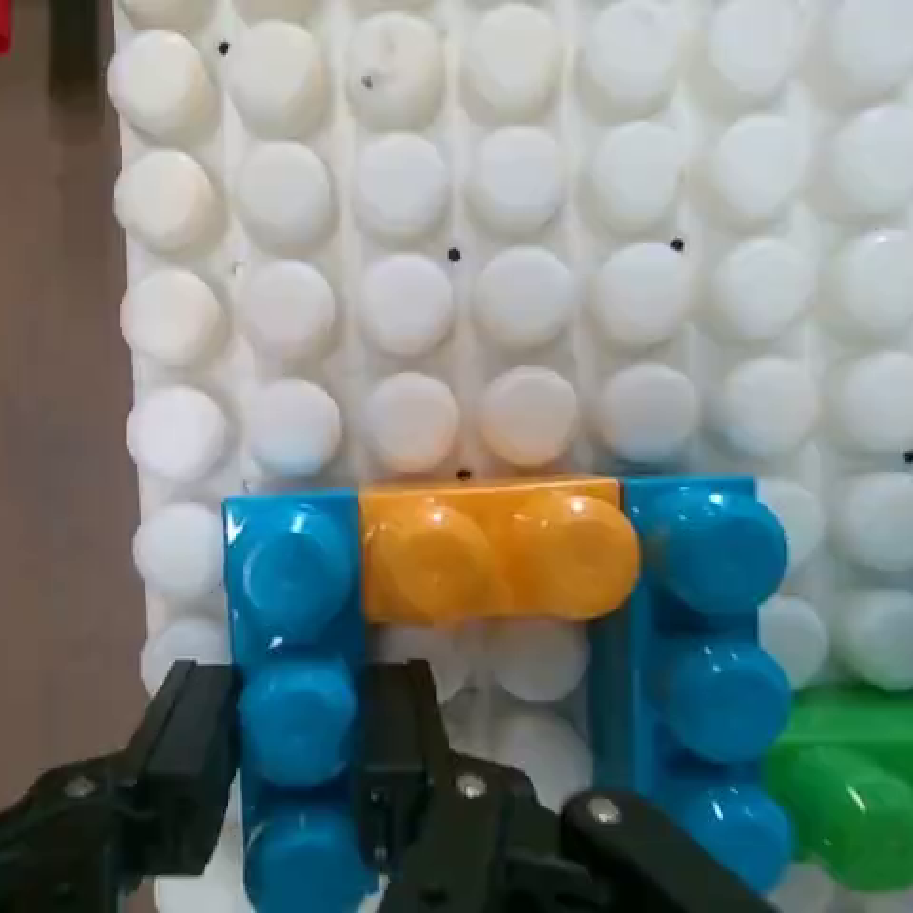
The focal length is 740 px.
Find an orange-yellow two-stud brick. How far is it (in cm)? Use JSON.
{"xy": [499, 552], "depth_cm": 16.4}
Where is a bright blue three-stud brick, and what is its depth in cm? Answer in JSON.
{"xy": [295, 702], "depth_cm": 12.9}
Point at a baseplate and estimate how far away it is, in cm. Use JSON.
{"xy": [533, 250], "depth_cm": 19.2}
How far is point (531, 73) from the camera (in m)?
0.190
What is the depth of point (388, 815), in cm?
11.0
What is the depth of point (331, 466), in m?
0.201
